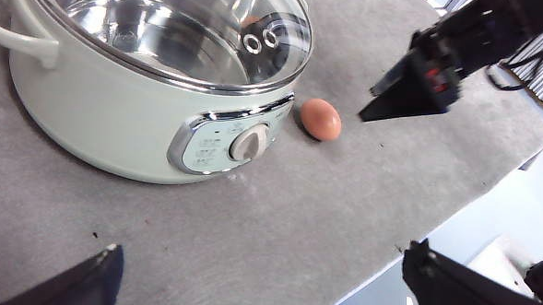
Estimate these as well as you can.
what sideways move puts the gripper in line with the egg?
Answer:
Right: 6.7 cm
Lateral shift needed to align the end effector with the pot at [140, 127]?
Answer:
Left: 8.9 cm
Question for the scene: gripper goes 90 cm ahead in its facing direction — is the egg still beyond it?
Answer:
No
Distance of the pot from the lens?
Answer:
29.9 cm
